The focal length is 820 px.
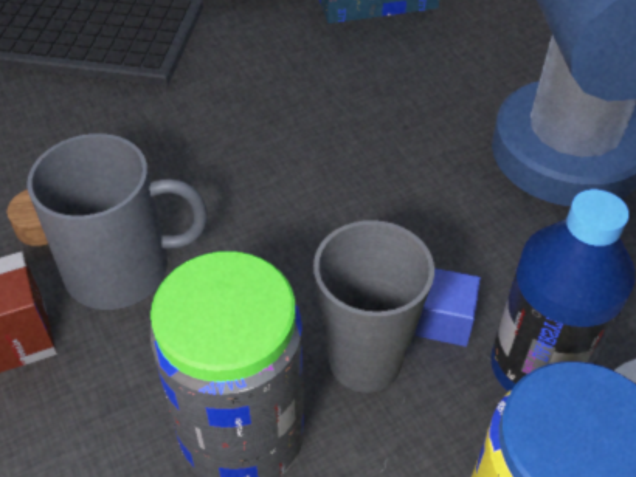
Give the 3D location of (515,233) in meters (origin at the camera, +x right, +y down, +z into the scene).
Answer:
(0.158, -0.004, 0.663)

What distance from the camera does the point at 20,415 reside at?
558 millimetres

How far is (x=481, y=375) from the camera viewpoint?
580 mm

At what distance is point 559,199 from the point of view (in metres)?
0.672

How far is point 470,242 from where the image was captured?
656 mm

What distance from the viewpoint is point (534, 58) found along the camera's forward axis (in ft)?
2.636

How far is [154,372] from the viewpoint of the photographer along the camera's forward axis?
0.580 metres

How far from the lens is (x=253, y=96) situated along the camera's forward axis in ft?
2.517

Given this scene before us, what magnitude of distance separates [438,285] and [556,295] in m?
0.117

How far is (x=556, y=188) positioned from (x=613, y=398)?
0.283m

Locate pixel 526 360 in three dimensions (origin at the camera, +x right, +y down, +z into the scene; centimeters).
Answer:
(13.4, 7.8, 53.4)

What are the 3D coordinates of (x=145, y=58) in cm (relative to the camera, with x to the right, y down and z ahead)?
(-16.7, -17.4, 78.2)

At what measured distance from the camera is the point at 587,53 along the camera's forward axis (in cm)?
56.4

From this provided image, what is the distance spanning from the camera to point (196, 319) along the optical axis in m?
0.428
